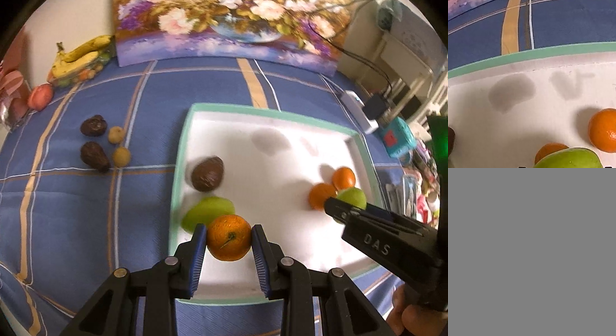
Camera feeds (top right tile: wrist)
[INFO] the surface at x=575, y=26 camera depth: 24.3 cm
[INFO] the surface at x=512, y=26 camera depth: 27.7 cm
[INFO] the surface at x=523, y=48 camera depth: 24.3 cm
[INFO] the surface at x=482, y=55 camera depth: 26.1 cm
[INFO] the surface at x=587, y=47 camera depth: 18.8 cm
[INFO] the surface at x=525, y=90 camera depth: 20.8 cm
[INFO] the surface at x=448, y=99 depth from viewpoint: 24.1 cm
